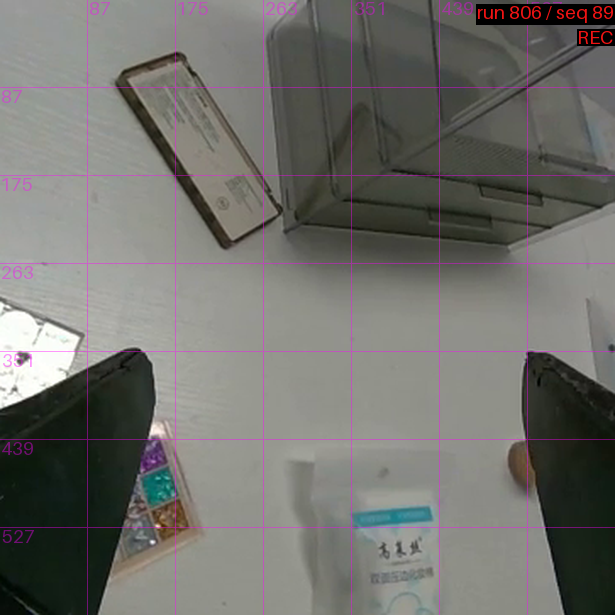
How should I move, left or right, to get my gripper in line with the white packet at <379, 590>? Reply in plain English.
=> That's right.
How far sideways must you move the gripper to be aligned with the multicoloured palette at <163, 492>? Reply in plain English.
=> From here, 4.1 inches left.
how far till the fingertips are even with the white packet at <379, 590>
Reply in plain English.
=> Approx. 1.3 inches.
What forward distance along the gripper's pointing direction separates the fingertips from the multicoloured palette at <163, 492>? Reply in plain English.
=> About 2.6 inches.
